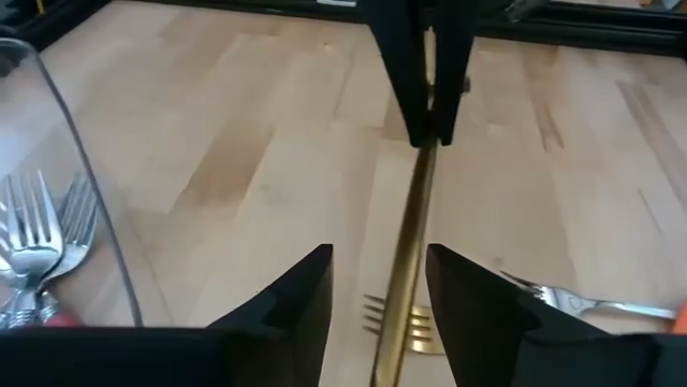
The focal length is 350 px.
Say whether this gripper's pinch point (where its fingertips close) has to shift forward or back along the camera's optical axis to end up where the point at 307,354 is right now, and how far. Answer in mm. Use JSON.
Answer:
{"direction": "back", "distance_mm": 40}

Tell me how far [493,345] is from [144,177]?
0.917 feet

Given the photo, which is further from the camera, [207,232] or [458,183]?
[458,183]

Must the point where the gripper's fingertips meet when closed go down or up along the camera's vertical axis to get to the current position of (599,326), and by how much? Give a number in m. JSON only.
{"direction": "down", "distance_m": 0.058}

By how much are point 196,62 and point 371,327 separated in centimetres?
32.7

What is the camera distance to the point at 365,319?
0.21 meters

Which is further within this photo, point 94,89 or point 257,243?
point 94,89

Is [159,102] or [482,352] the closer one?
[482,352]

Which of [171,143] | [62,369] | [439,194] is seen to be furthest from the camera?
[171,143]

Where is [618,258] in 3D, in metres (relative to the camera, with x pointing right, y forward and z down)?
(0.185, 0.234, 0.042)

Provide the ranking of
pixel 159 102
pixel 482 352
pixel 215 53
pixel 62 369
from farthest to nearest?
pixel 215 53 > pixel 159 102 > pixel 482 352 > pixel 62 369

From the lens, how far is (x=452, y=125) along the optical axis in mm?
119

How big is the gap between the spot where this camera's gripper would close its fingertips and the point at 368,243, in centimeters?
12.9

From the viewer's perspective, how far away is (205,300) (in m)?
0.21

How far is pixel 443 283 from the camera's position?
0.09 m

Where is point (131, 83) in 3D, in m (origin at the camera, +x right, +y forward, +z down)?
(-0.216, 0.346, -0.114)

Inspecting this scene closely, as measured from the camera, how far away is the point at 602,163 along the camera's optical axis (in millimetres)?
291

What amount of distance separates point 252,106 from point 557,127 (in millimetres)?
284

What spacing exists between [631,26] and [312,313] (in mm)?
538

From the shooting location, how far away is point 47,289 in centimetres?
20.7

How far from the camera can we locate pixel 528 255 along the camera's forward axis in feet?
0.77

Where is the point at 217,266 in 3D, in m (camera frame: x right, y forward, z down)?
(-0.084, 0.225, 0.045)

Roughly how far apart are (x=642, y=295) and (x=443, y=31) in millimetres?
226

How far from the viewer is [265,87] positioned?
345 millimetres

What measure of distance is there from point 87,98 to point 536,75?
0.46 metres

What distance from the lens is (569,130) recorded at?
31.6 centimetres

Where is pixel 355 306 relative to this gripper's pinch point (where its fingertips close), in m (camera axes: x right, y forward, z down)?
(-0.005, 0.101, 0.048)
